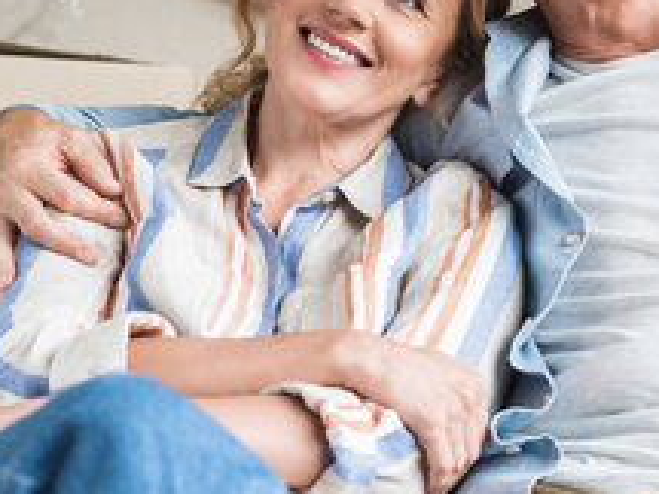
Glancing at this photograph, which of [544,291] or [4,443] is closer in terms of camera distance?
[4,443]

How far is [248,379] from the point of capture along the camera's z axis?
1214 mm

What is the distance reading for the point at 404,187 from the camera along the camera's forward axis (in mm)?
1380

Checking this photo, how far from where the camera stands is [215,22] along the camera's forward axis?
3.01 m

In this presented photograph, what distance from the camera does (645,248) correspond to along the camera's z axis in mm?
1320

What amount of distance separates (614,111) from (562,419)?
26 cm

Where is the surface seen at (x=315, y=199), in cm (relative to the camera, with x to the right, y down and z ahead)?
(-1, -3, 135)

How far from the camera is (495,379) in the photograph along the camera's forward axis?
1.30 m

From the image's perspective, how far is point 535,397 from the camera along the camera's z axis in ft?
4.25

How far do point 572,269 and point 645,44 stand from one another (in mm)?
227

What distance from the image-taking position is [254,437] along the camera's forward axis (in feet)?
3.80

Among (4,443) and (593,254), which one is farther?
(593,254)

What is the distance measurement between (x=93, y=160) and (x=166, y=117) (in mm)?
160

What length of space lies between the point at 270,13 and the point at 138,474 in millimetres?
563

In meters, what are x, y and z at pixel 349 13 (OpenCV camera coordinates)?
(0.01, -0.17, 1.33)

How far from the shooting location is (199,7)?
119 inches

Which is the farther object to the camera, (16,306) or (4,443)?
(16,306)

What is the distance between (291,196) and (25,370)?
244 mm

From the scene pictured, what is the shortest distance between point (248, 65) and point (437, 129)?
212mm

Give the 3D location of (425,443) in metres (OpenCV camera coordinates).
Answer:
(0.06, 0.13, 1.20)

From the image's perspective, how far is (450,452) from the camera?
1.20m
